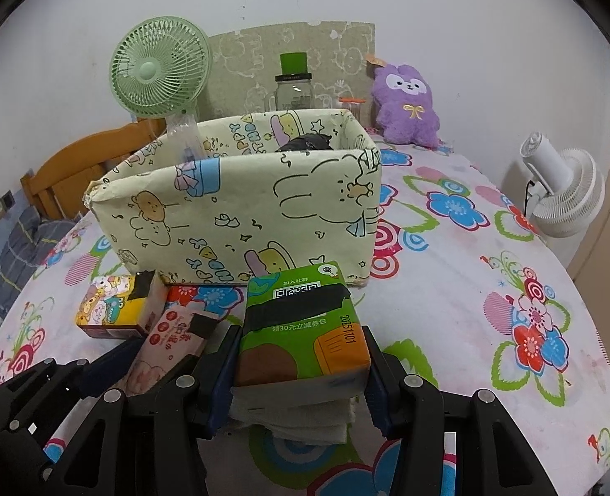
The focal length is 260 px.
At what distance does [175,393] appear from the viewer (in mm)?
63

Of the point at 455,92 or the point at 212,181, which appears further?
the point at 455,92

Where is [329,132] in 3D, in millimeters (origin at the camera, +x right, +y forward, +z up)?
(26, 241, 118)

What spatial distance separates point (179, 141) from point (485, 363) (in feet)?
1.104

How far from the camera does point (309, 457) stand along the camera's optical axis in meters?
0.092

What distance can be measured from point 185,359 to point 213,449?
0.051 meters

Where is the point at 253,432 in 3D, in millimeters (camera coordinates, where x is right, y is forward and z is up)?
(-26, 103, -93)

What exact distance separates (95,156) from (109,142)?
95 mm

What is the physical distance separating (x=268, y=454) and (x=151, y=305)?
121 millimetres

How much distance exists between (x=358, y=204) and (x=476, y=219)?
0.199 m

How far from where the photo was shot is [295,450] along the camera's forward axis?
95 millimetres

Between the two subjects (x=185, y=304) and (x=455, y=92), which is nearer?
(x=185, y=304)

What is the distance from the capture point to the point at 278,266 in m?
0.165

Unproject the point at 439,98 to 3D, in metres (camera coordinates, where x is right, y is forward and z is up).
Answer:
(0.337, 0.498, 0.384)

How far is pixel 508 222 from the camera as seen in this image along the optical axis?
9.33 inches

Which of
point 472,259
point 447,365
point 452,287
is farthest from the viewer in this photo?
point 472,259

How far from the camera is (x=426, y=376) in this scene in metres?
0.120

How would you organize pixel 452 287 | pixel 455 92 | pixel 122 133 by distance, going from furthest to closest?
pixel 122 133 → pixel 455 92 → pixel 452 287

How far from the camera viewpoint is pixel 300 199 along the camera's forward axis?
0.131 meters

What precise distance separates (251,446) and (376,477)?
0.064 metres

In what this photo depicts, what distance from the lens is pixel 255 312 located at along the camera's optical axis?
4.44 inches

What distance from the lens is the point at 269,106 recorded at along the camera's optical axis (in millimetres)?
562
